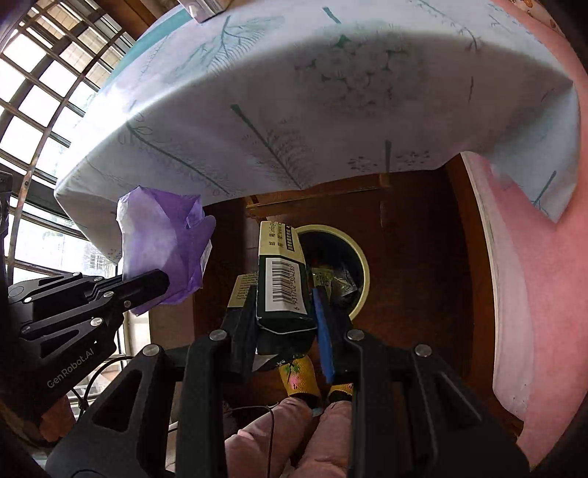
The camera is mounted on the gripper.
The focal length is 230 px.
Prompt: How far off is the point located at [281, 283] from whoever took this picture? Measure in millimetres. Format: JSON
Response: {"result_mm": 128}

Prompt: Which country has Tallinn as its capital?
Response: Estonia

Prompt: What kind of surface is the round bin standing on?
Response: A dark brown floor

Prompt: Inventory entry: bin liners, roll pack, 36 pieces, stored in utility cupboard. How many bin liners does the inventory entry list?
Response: The entry lists 36 pieces.

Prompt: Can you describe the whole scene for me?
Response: Black robotic grippers are working beside a table draped in a pale cloth with a blue-green plant pattern. One holds a crumpled purple wrapper, and a dark box with a barcode is held above a round bin on the dark floor. A person's legs and yellow footwear show at the bottom, with a barred window on the left and something pink on the right.

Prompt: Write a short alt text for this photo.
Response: Robot grippers hold a crumpled purple wrapper and a dark box with a barcode near a cloth-covered table, with a bin on the floor below.

